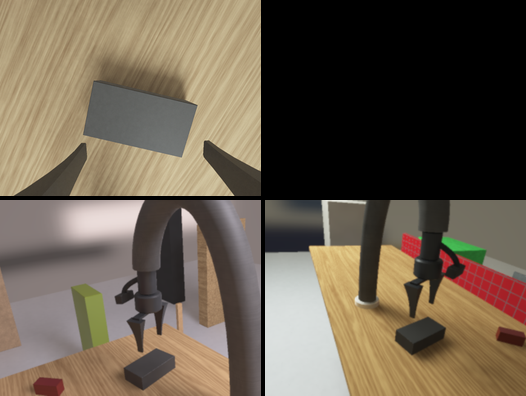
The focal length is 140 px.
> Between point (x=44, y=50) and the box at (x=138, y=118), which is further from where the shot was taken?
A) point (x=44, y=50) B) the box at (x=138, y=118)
A)
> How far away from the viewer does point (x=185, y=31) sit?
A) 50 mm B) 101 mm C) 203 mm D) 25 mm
C)
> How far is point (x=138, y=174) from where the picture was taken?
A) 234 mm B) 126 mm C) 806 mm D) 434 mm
A)
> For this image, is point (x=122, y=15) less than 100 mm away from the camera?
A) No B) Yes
A)
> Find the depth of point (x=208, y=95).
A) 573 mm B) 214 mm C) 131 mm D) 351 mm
B)
